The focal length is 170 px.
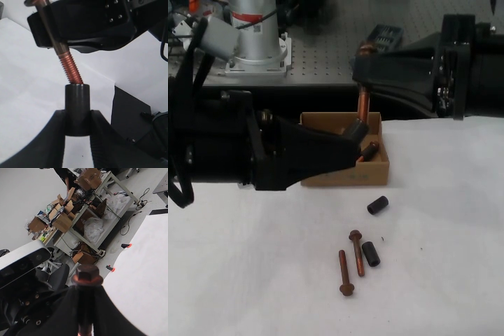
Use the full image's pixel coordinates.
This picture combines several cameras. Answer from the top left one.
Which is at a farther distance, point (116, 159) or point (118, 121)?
point (118, 121)

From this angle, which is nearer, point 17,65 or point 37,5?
point 37,5

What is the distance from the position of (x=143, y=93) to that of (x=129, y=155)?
30.27 inches

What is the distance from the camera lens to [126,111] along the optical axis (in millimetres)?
686

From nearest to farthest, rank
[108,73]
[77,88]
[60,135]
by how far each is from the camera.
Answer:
[60,135] < [77,88] < [108,73]

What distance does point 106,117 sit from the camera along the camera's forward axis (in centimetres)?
59.6

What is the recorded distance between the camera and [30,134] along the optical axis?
0.417 meters

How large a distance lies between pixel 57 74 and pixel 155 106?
473mm

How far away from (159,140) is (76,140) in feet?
0.698

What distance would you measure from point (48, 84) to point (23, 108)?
0.453 feet

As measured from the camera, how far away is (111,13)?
128mm

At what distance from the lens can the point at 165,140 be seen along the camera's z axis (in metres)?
0.447

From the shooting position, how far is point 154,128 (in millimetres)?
477

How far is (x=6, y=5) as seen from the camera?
756 mm

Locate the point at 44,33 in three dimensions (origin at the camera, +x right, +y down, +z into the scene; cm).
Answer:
(-2.7, -3.4, 11.6)

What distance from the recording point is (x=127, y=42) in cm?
14.5

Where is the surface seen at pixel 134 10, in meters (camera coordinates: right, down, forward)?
(0.038, -0.056, 0.133)
